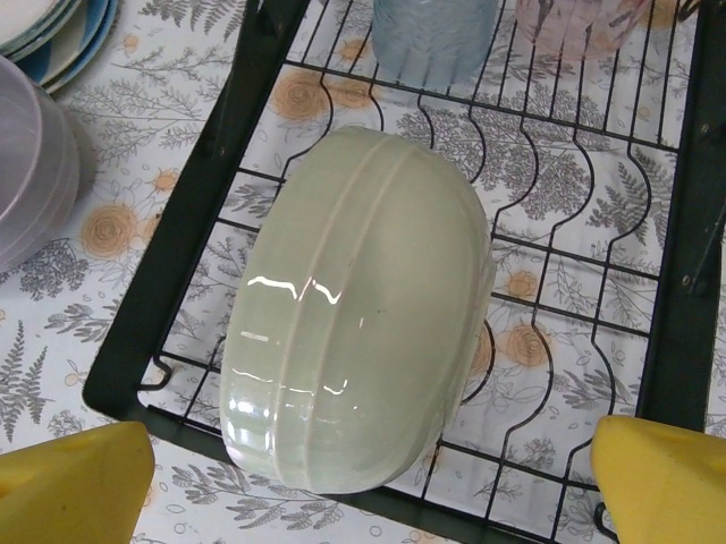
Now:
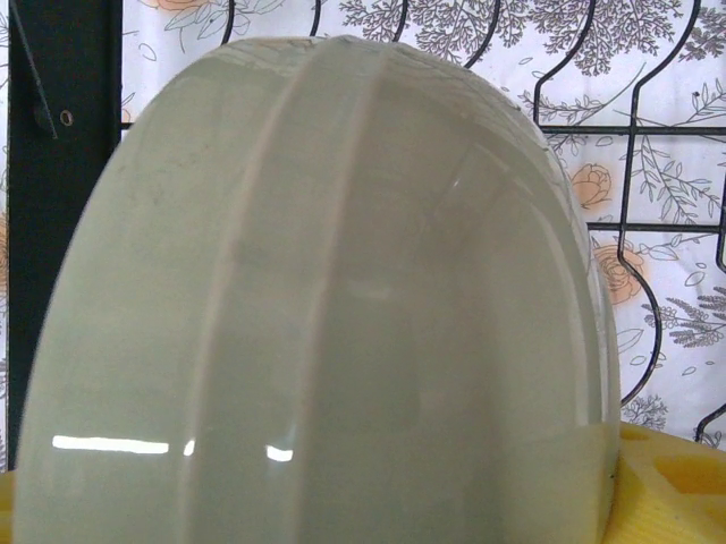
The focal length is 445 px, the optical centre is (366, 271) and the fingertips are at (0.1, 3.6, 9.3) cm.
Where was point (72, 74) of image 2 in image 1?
[230, 133]
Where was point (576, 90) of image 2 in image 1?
[523, 225]
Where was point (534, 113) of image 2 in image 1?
[493, 229]
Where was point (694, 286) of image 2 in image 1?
[582, 365]
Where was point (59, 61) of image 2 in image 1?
[228, 125]
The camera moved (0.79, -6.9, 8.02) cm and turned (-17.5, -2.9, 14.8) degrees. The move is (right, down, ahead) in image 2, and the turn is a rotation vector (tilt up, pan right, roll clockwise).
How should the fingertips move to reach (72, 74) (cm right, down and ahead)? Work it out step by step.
Same point in image 1: (230, 133)
Lens distortion: small
Without the rotation = (230, 133) rotated by (17.5, 2.9, -14.8) degrees = (183, 13)
Parallax in x = 183 - 72 = 111 px
Pixels from centre = 183 - 366 = -183 px
Depth = (focal length × move right - pixels from centre × move ahead) / parallax = (445 × 0.79 - (-183) × 8.02) / 111 = (351.55 - (-1467.66)) / 111 = 1819.21 / 111 = 16.4 cm
Right of the camera ≈ -11.0 cm
Down from the camera ≈ -7.4 cm
Offset = (right, down, depth) - fingertips = (-11.0, -7.4, 16.4) - (0.1, 3.6, 9.3) = (-11.1, -11.0, 7.1) cm
Would closing now pinch that exact spot? no
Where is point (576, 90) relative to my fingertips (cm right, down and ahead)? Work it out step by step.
Same point in image 1: (523, 225)
Lens distortion: small
Without the rotation = (523, 225) rotated by (17.5, 2.9, -14.8) degrees = (528, 29)
Parallax in y = 29 - 90 = -61 px
Pixels from centre = 29 - 271 = -242 px
Depth = (focal length × move down - pixels from centre × move ahead) / parallax = (445 × (-6.9) - (-242) × 8.02) / (-61) = (-3070.5 - (-1940.84)) / (-61) = -1129.66 / (-61) = 18.5 cm
Right of the camera ≈ 8.9 cm
Down from the camera ≈ -7.7 cm
Offset = (right, down, depth) - fingertips = (8.9, -7.7, 18.5) - (0.1, 3.6, 9.3) = (8.8, -11.3, 9.2) cm
Would closing now pinch that exact spot? no
